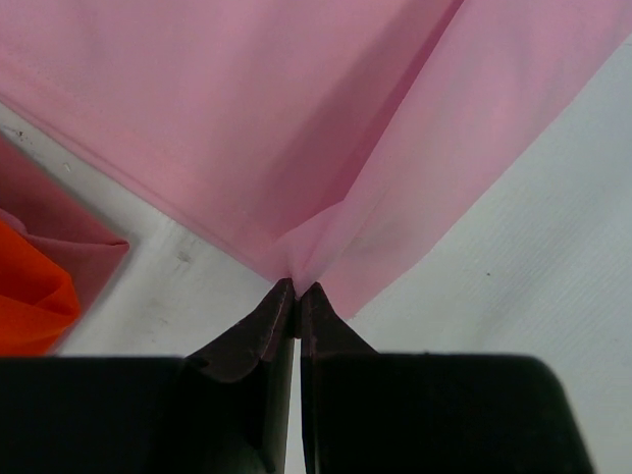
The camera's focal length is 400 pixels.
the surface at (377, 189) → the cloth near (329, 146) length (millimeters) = 29
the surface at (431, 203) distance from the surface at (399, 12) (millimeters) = 81
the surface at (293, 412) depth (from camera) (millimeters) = 118
